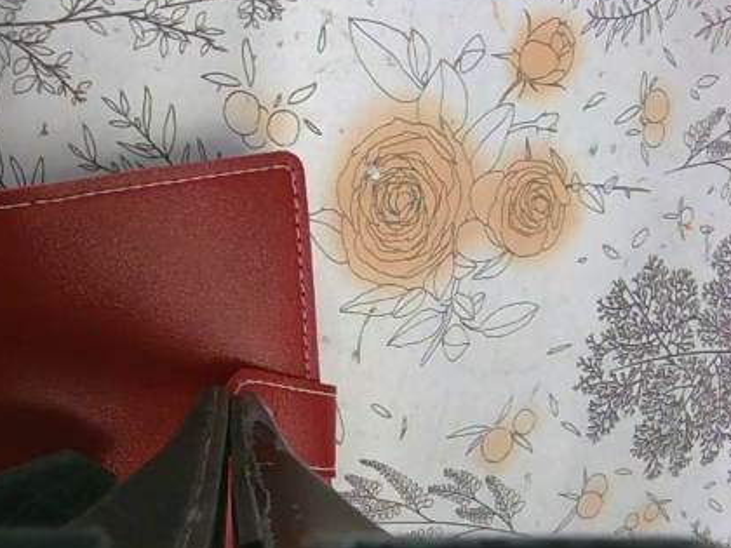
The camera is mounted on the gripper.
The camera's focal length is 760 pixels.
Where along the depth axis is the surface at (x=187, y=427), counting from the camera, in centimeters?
Approximately 11.5cm.

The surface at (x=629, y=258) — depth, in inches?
Approximately 9.4in.

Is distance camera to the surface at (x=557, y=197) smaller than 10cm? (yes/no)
No.

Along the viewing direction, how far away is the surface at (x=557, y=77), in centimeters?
Approximately 21.3cm.

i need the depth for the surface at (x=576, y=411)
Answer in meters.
Approximately 0.237m.

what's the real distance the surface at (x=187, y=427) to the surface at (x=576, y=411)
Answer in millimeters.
Approximately 152mm.

